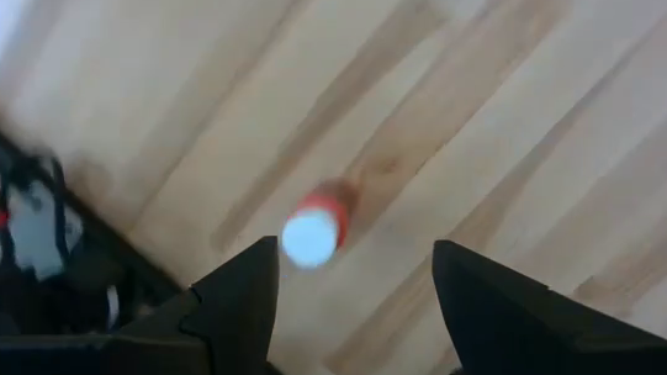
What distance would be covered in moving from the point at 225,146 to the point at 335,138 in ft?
0.271

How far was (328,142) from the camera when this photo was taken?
283 millimetres

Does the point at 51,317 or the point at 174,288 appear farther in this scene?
the point at 174,288

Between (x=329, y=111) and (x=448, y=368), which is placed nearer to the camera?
(x=329, y=111)

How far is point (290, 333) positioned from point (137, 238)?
0.470ft

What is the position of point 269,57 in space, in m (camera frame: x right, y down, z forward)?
(-0.045, -0.091, 0.278)

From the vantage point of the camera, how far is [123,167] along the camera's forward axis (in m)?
0.304

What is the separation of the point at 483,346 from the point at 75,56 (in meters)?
0.337

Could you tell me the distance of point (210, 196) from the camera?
11.83 inches

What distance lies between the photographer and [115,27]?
28.6 centimetres

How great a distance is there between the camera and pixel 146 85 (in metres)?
0.291

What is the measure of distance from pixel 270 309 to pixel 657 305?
0.301 m

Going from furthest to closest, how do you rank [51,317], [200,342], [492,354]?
[51,317], [492,354], [200,342]

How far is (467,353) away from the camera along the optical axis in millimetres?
88

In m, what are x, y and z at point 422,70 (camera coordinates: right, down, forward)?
(0.059, -0.078, 0.268)

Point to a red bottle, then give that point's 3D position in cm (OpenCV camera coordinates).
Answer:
(317, 227), at (-0.8, 1.9, 19.5)

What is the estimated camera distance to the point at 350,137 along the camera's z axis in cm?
28.1

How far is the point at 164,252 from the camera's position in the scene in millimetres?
313
